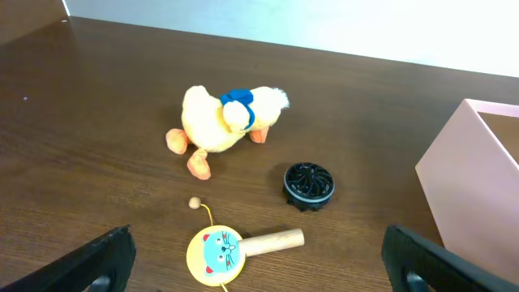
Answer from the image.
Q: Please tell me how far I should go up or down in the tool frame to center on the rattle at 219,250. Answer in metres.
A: 0.104 m down
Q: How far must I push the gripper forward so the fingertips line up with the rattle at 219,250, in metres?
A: approx. 0.089 m
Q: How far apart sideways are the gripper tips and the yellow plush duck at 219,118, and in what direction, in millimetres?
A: 43 mm to the left
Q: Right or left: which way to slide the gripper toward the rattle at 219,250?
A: left
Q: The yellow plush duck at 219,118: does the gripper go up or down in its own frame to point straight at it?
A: down
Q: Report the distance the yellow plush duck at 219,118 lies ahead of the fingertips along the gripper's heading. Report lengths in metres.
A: approx. 0.194 m
